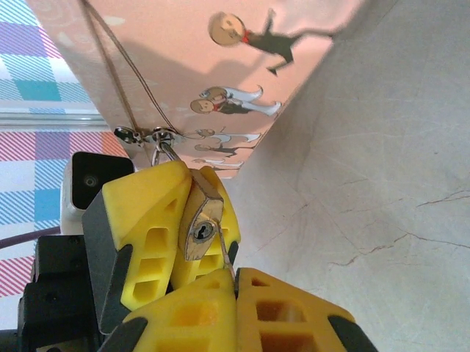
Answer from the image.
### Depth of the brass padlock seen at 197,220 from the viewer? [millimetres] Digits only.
109

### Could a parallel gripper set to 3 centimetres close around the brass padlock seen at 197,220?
Yes.

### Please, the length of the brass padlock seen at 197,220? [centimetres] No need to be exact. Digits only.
3

